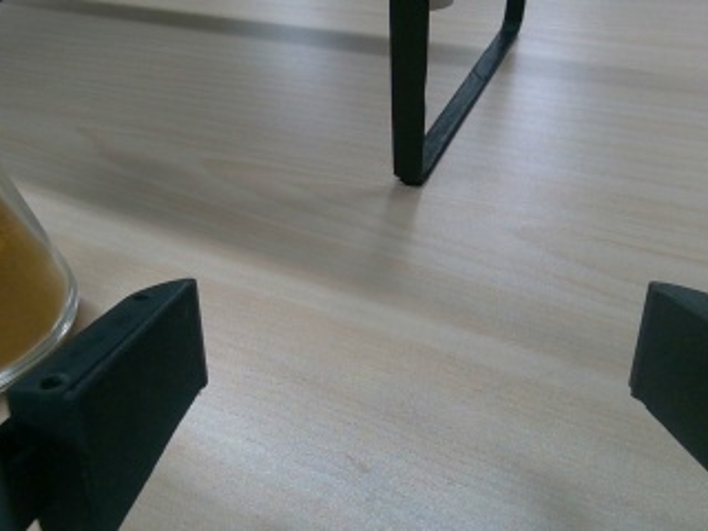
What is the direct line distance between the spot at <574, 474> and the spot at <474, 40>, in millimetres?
My estimate is 362 millimetres.

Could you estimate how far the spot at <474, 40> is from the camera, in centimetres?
Roughly 40.5 centimetres.

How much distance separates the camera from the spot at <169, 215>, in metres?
Approximately 0.263 metres.

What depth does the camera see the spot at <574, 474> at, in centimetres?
The spot at <574, 474> sits about 15.6 centimetres away.

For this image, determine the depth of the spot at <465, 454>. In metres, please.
0.163 metres or so.

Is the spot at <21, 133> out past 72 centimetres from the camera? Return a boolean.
False

